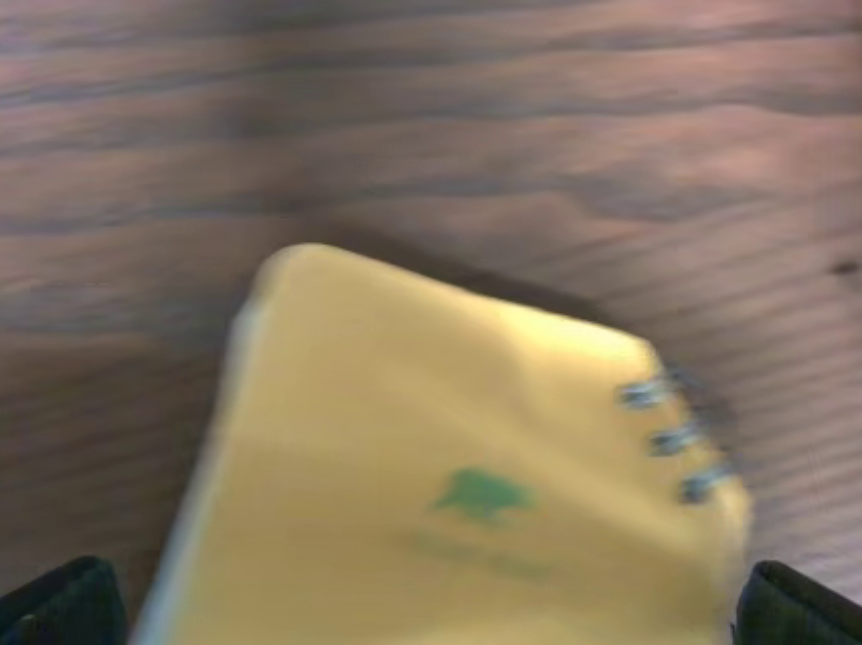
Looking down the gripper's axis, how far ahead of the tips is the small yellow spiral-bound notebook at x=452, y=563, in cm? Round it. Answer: 1 centimeter
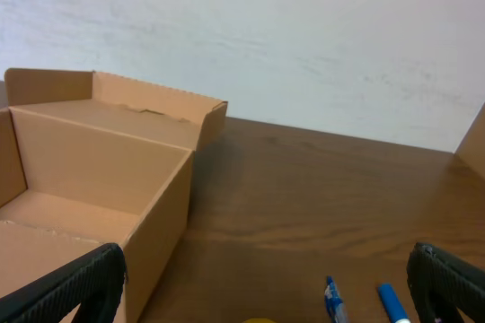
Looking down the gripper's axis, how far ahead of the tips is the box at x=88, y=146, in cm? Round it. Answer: 20 centimeters
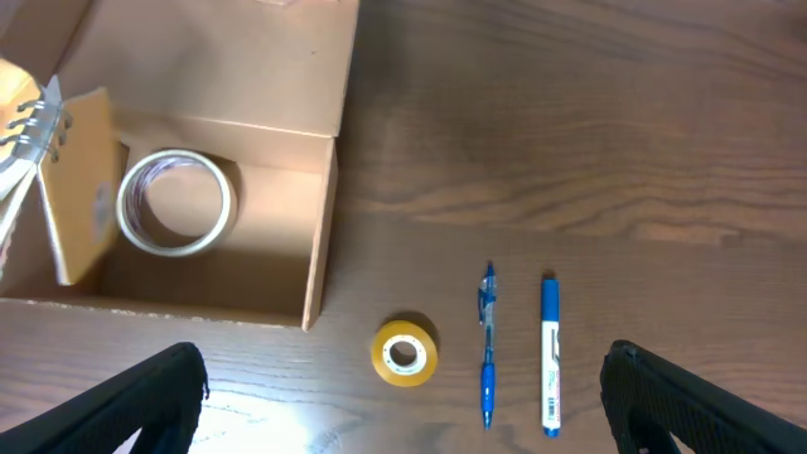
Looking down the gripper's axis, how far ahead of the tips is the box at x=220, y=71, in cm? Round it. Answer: 24 centimeters
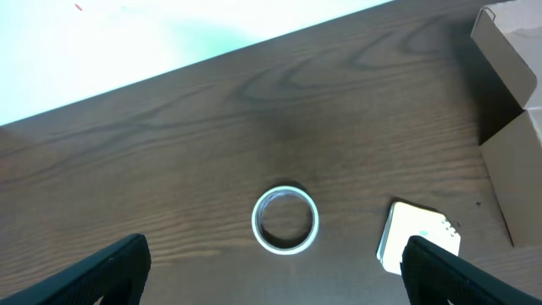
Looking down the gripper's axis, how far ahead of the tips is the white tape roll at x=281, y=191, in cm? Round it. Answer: 26 centimeters
